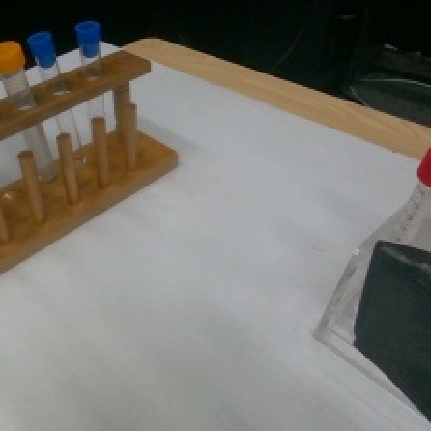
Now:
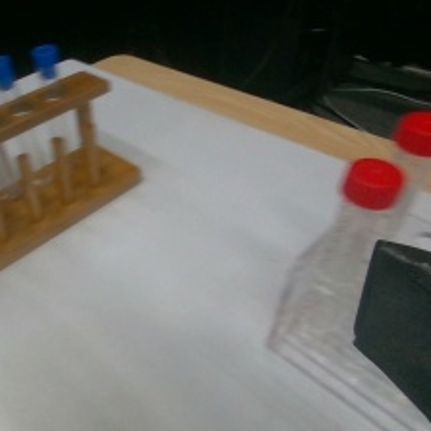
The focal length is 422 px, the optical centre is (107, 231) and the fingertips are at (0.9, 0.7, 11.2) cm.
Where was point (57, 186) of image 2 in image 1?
[93, 168]
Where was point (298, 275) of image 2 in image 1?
[357, 263]
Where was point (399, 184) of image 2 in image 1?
out of view
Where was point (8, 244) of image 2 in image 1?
[45, 226]
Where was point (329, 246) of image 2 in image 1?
[395, 234]
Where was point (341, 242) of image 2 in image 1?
[409, 230]
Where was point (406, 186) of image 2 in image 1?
out of view
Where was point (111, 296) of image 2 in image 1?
[149, 282]
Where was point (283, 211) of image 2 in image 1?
[326, 199]
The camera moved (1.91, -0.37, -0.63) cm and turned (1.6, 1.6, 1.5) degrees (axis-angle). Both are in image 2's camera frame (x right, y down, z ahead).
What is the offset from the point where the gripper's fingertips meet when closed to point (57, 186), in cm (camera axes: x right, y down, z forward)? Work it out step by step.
In image 1: (93, 168)
Lens distortion: small
With the camera's turn undone = (93, 168) rotated by (-1.6, -1.6, -1.5) degrees = (80, 180)
Disparity in x = 80 − 57 = 23 px
Pixels from centre = 80 − 107 = -27 px
Depth = (focal length × move right − pixels from centre × move ahead) ÷ disparity = (422 × 1.91 − (-27) × (-0.63)) ÷ 23 = (806.02 − 17.01) ÷ 23 = 789.01 ÷ 23 = 34.3 cm
Right of the camera = (x − centre x) × depth ÷ focal length = (57 − 107) × 34.3 ÷ 422 = -4.1 cm
Down from the camera = (y − centre y) × depth ÷ focal length = (186 − 231) × 34.3 ÷ 422 = -3.7 cm
From the fingertips = (right, down, depth) − fingertips = (-4.1, -3.7, 34.3) − (0.9, 0.7, 11.2) = (-5.0, -4.4, 23.1) cm
Between the fingers? no
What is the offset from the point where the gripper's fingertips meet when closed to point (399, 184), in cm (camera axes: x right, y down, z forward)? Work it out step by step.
In image 1: out of view, so can't triangulate
Estimated depth ≈ 15.6 cm
Right of the camera = (x − centre x) × depth ÷ focal length = (399 − 107) × 15.6 ÷ 422 = 10.8 cm
Down from the camera = (y − centre y) × depth ÷ focal length = (184 − 231) × 15.6 ÷ 422 = -1.7 cm
From the fingertips = (right, down, depth) − fingertips = (10.8, -1.7, 15.6) − (0.9, 0.7, 11.2) = (9.9, -2.4, 4.4) cm
Between the fingers? no
